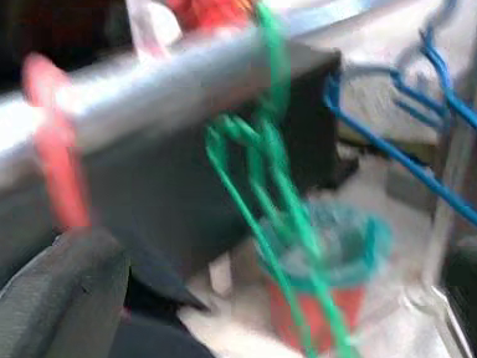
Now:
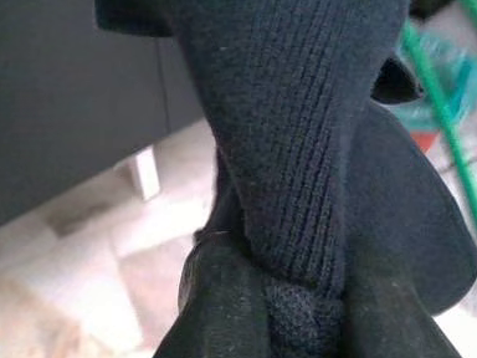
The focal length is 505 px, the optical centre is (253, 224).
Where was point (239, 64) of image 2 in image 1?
moved
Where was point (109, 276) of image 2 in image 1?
out of view
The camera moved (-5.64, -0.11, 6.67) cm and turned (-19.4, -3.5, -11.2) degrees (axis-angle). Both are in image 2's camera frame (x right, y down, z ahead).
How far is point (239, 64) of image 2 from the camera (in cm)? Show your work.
Same point in image 1: it moved, so can't triangulate
Depth by eye ≈ 7.5 cm
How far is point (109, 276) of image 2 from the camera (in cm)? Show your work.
Same point in image 1: out of view, so can't triangulate
Depth by eye ≈ 93.5 cm
